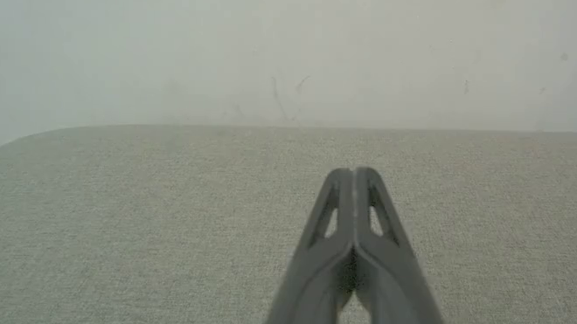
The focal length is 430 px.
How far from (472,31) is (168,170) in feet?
1.32

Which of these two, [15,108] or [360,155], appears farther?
[15,108]

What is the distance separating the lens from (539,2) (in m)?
0.48

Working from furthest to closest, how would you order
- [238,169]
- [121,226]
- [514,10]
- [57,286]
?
[514,10]
[238,169]
[121,226]
[57,286]

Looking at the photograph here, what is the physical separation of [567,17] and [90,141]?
57.7cm

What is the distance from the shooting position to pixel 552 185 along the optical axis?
31.6cm

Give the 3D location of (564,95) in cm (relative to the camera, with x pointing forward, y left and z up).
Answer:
(54.3, -38.6, 9.4)

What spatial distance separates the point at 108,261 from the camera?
0.975 feet

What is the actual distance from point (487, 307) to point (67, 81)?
2.117ft

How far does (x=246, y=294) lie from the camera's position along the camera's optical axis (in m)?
0.26

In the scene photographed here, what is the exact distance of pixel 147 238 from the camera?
31.2 centimetres

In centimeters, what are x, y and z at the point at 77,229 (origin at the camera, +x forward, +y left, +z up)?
(33.4, 14.7, -4.7)

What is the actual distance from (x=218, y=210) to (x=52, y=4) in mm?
448

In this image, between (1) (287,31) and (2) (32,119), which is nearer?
(1) (287,31)

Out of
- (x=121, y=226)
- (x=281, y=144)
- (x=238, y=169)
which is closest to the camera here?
(x=121, y=226)

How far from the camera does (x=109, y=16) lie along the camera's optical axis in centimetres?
60.3

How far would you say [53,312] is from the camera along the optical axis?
26.8 cm

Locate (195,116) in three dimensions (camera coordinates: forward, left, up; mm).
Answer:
(668, 135, 68)

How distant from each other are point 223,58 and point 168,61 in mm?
78

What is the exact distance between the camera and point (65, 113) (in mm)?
703

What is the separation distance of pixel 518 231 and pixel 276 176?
0.20 metres

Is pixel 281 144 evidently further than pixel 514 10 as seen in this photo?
No

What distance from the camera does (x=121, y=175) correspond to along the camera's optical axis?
396 mm
